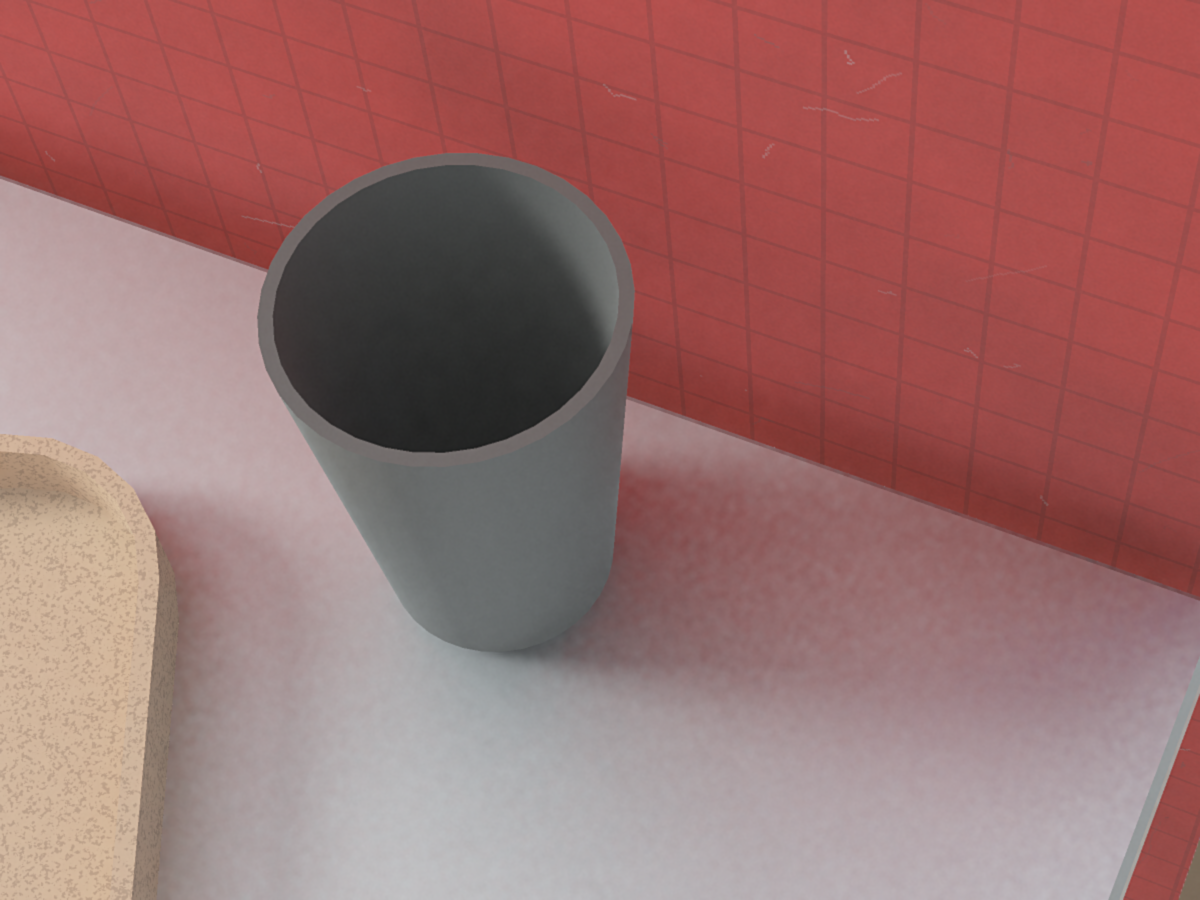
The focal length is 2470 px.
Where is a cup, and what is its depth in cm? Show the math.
Position in the image: (460, 360)
Opposite edges: (330, 480), (633, 303)
Size in pixels = sqrt((633 - 330)**2 + (480 - 303)**2) = 351 px
True size ~ 6.9 cm
Depth = focal length * true size / size in pixels = 2470 * 6.9 / 351 = 48.6 cm
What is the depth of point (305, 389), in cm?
48.9
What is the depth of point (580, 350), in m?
0.517
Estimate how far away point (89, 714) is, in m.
0.539
